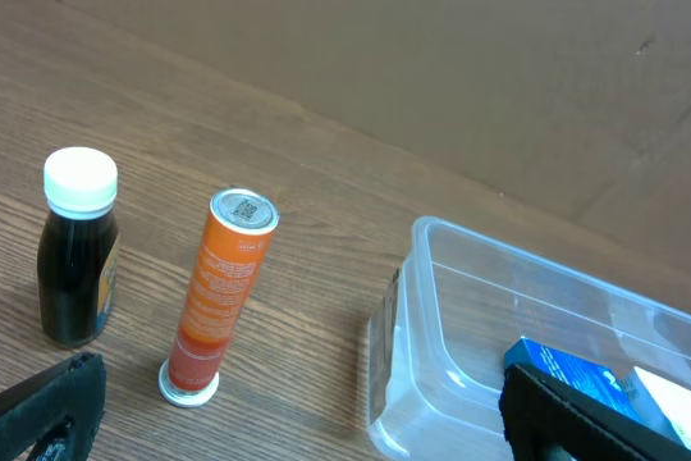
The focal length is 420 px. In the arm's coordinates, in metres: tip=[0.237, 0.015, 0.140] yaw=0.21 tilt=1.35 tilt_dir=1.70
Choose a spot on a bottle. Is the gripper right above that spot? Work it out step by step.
Bottle: pixel (77, 255)
Spot straight below the gripper: below the image
Offset right in the image ≈ -0.081 m
Offset up in the image ≈ 0.088 m
Image right, in the arm's axes = (cos(yaw), sin(yaw)) = (cos(0.21), sin(0.21)) = (0.978, 0.208)
Image up, in the arm's axes = (-sin(yaw), cos(yaw)) = (-0.208, 0.978)
Move = offset right * image right + offset up * image up = -0.081 * (0.978, 0.208) + 0.088 * (-0.208, 0.978) = (-0.098, 0.069) m
New position = tip + move = (0.237, 0.015) + (-0.098, 0.069) = (0.139, 0.084) m
Length of the move = sqrt((-0.098)^2 + 0.069^2) = 0.120 m
Lined up (within 0.02 m)? 0.120 >= 0.02, so no
